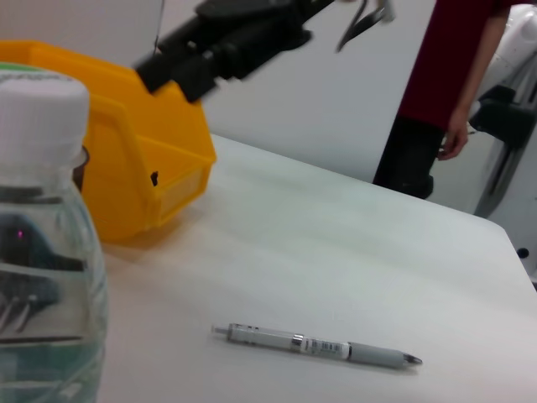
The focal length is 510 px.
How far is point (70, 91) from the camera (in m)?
0.12
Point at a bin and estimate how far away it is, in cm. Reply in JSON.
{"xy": [143, 168], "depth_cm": 37.9}
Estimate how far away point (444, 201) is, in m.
2.13
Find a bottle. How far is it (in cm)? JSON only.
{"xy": [42, 253], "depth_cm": 13.4}
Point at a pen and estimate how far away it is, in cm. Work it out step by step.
Position in the image: (315, 344)
Edge pixels: (213, 330), (421, 364)
Span in pixels = sqrt((421 - 213)**2 + (364 - 330)**2) = 211 px
Actual span ~ 14.9 cm
Depth = focal length * actual span / span in pixels = 510 * 14.9 / 211 = 36.0 cm
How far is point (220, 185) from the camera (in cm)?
61.6
